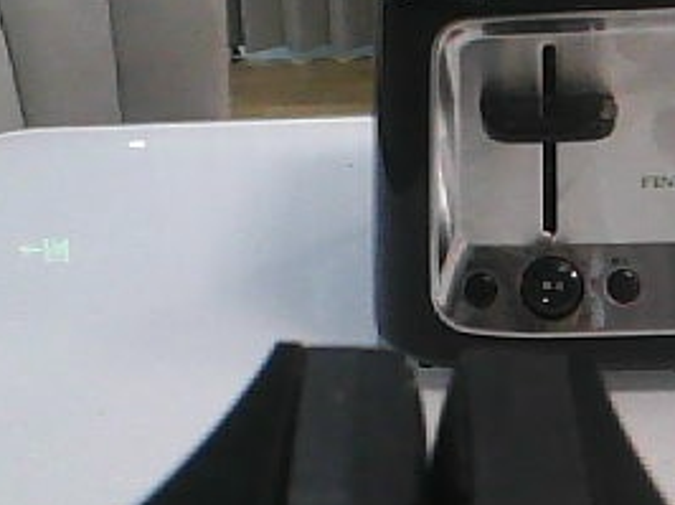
is the spot at pixel (211, 224) closer than 160 cm to the camera
True or false?
True
Give me the range from the camera to the spot at pixel (224, 374). Give it in centimeters.
57.6 cm
Pick the farther one: the spot at pixel (173, 8) or the spot at pixel (460, 11).
The spot at pixel (173, 8)
